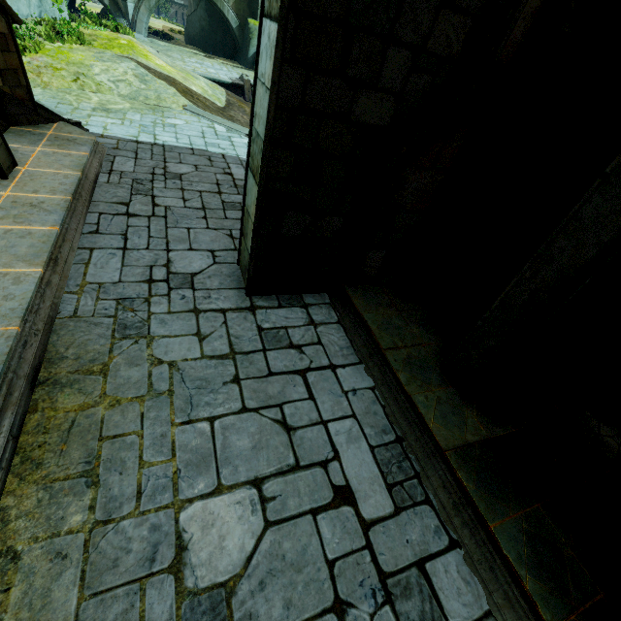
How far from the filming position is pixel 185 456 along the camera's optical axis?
335 centimetres

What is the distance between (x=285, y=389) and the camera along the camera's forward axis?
423cm

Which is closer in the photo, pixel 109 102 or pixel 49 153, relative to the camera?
pixel 49 153

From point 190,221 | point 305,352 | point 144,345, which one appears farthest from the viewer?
point 190,221

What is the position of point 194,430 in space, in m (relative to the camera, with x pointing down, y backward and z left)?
(1.38, -3.57, 1.33)

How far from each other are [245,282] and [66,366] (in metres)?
2.76

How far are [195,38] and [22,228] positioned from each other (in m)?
32.2

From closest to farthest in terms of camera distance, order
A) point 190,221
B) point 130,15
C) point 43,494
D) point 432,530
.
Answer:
point 43,494 → point 432,530 → point 190,221 → point 130,15

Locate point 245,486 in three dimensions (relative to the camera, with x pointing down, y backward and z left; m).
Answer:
(1.85, -3.27, 0.69)

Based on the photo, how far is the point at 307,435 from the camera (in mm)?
3836

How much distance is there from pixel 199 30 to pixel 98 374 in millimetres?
34105

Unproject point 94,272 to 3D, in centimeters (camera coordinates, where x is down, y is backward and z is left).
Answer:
(-62, -500, 348)

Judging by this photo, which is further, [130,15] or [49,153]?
[130,15]

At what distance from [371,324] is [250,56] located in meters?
29.6

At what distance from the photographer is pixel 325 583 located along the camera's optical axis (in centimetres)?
284

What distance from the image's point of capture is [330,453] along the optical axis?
374 centimetres

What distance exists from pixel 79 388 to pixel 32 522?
1340 millimetres

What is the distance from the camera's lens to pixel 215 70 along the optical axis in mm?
21500

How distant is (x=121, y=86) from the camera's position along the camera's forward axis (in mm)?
12281

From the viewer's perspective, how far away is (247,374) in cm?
427

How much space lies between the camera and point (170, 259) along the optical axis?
18.6 feet

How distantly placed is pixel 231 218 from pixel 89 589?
645 cm
